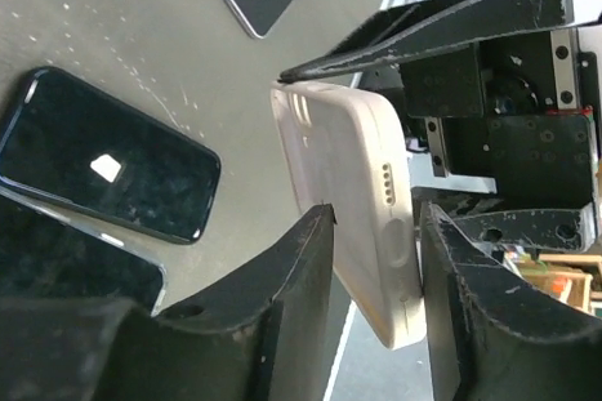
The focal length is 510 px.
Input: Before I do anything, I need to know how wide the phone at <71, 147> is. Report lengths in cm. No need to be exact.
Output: 7 cm
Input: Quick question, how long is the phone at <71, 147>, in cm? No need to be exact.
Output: 15 cm
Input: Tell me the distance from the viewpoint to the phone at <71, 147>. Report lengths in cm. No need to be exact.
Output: 30 cm
